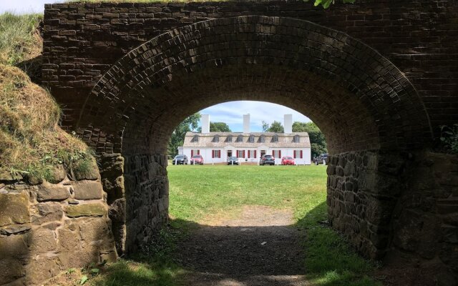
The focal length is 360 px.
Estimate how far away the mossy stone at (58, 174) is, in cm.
493.4
